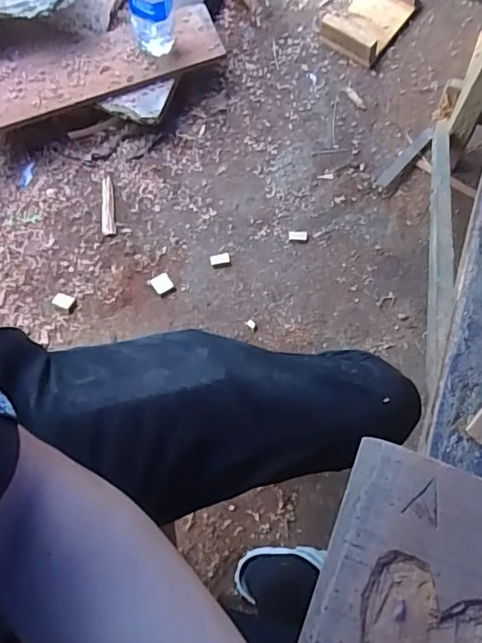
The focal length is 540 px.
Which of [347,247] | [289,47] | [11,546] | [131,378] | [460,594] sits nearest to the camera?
[11,546]

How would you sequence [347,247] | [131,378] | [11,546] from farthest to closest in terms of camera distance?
[347,247]
[131,378]
[11,546]

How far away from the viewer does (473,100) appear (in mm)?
935

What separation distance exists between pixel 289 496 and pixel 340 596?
0.68 meters

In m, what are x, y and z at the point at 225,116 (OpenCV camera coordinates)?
(-0.033, -0.489, 1.270)

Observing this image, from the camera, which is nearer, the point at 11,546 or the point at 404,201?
the point at 11,546

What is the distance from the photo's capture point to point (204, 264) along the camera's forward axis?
117.4 cm

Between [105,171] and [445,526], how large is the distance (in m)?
1.11

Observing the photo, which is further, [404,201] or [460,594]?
[404,201]

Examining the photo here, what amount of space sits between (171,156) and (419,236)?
1.956 feet

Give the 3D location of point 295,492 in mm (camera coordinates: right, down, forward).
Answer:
(106, 317, 1018)

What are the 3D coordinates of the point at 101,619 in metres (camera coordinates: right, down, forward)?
(-0.068, 0.150, 0.295)

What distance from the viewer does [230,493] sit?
535 millimetres

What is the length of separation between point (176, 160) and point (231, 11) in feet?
1.42

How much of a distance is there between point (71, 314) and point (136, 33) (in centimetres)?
62.2

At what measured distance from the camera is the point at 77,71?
1.20 meters

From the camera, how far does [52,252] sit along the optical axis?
1.21 meters

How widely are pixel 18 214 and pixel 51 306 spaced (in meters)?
0.24

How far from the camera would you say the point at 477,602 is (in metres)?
0.34

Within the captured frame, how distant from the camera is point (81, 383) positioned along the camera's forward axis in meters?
0.49

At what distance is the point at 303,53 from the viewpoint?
129.2cm

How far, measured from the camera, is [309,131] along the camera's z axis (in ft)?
4.08
